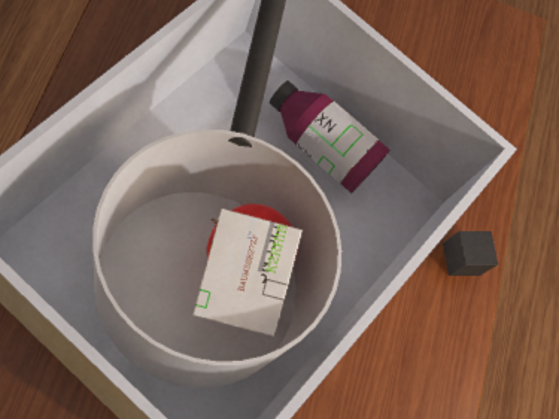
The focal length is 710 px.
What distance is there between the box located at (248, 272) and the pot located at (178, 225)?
13.4 cm

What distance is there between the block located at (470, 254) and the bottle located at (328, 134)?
18.1 cm

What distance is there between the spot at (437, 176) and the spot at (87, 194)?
35.4 cm

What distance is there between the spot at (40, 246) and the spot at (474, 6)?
58.9 cm

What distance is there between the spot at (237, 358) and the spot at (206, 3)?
32.1 cm

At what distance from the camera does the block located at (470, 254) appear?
71.7 cm

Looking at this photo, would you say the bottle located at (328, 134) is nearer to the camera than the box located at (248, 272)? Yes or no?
no

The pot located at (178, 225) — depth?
67.8 cm

